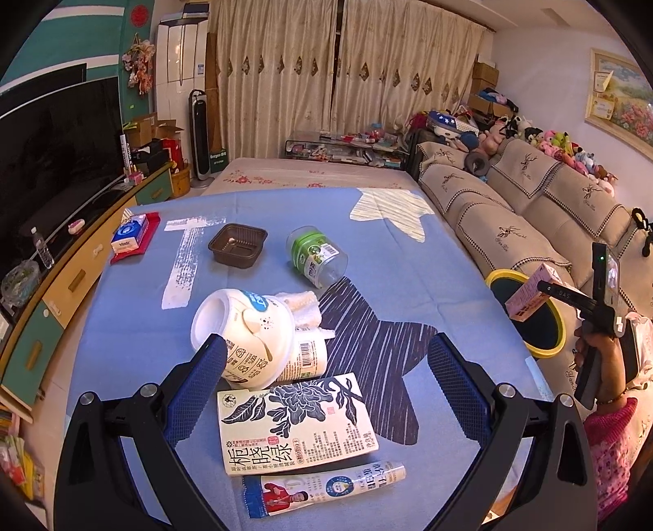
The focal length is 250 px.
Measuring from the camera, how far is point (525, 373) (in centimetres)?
23.0

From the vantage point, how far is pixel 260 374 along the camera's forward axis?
0.584 feet

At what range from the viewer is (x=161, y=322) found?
24.4 cm

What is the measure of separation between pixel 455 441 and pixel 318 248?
0.863ft

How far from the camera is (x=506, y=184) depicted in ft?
5.042

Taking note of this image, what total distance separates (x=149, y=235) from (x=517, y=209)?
207.3cm

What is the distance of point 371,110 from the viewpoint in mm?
2407

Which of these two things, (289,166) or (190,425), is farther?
(289,166)

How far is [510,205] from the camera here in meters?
1.488

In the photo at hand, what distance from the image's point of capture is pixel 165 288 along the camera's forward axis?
0.929ft

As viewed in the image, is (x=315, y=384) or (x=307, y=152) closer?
(x=315, y=384)

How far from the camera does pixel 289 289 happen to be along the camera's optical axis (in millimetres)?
308

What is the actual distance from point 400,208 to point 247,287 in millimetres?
337

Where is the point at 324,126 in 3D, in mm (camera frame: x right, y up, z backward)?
(0, 1606, -2517)

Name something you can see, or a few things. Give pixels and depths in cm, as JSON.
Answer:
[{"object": "white tub", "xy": [240, 335], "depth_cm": 16.6}]

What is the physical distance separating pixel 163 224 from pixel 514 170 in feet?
7.312

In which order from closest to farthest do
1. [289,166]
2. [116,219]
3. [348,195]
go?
1. [348,195]
2. [116,219]
3. [289,166]

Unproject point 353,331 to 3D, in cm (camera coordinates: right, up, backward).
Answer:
(3.2, -6.8, -26.9)
